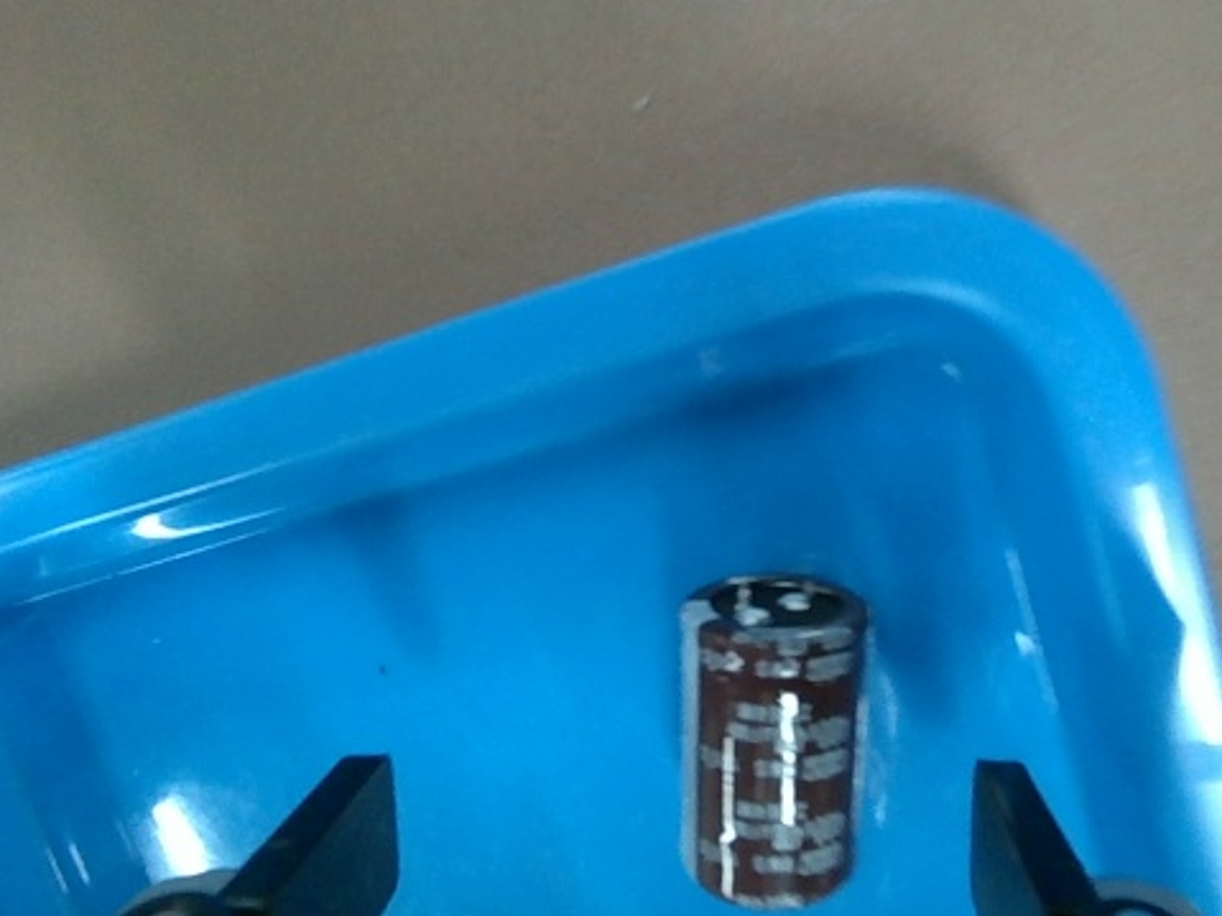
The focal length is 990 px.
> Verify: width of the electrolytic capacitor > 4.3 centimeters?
Nope
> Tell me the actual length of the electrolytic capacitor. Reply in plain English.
Probably 5.2 centimeters.
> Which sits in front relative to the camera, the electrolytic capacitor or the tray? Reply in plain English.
Going with the tray.
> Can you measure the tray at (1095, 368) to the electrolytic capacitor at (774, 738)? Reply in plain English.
~7.2 centimeters
